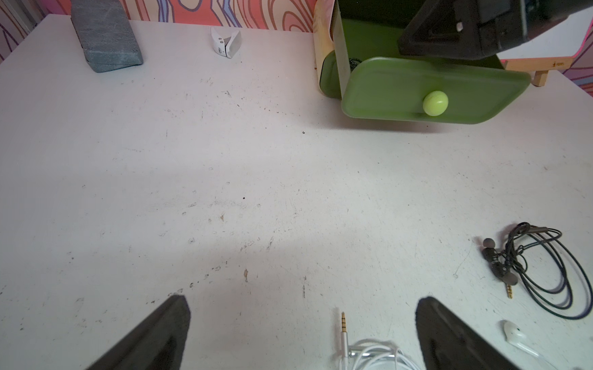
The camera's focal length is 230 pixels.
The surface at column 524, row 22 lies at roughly 14.0 centimeters from the camera.
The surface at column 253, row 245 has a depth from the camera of 23.3 centimeters.
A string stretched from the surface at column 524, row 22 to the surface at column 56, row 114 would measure 47.9 centimeters.
